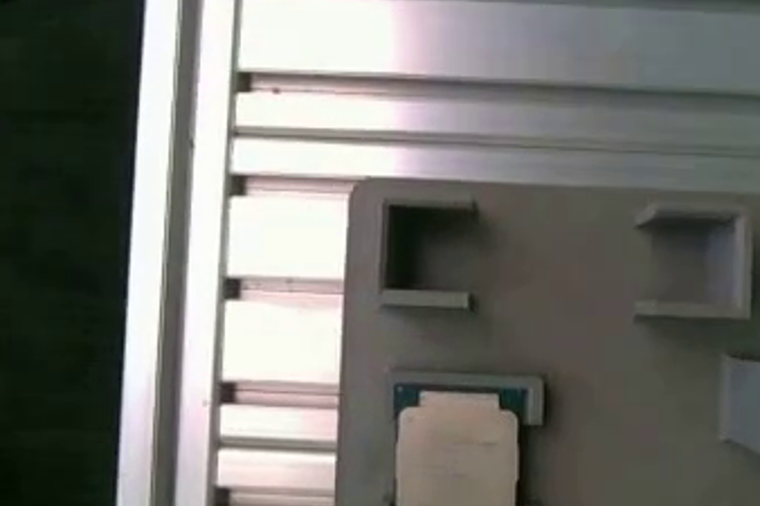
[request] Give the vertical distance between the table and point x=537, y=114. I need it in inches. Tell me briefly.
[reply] Measured up from the table, point x=537, y=114 is at 0.0 inches.
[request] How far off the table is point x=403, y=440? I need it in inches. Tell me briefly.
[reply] Measured up from the table, point x=403, y=440 is at 0.8 inches.
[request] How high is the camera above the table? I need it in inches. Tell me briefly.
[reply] The lens's height over the table is 13.4 inches.
